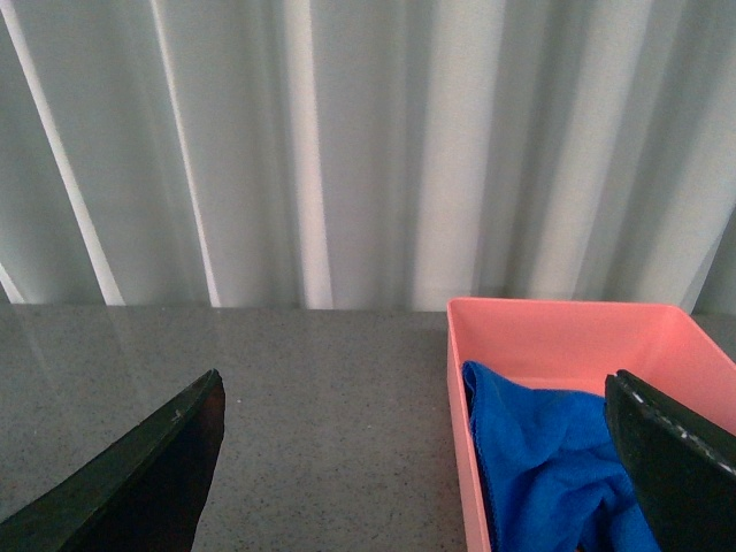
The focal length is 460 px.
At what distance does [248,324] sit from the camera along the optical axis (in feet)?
2.119

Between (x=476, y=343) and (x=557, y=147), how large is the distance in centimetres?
27.0

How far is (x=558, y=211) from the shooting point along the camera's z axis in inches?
23.68

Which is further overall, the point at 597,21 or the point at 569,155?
the point at 569,155

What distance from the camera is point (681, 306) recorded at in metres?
0.656

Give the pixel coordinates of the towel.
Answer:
(541,472)

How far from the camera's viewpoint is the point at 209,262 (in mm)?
636

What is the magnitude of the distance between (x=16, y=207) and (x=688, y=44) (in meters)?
0.878

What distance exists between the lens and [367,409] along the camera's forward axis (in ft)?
1.652

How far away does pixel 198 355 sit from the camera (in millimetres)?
583

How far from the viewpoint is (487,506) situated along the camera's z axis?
0.333 meters

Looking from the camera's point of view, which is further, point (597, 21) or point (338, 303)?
point (338, 303)

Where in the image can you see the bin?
[552, 314]

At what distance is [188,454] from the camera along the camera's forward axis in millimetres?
84

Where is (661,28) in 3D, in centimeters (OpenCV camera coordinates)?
(31.8, -27.5, 49.2)

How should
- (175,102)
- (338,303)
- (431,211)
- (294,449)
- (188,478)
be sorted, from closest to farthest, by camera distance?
(188,478) < (294,449) < (175,102) < (431,211) < (338,303)

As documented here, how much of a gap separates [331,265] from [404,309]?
0.151 metres

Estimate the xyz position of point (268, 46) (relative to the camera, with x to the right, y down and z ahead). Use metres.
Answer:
(-0.120, -0.283, 0.547)

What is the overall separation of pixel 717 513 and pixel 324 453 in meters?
0.417
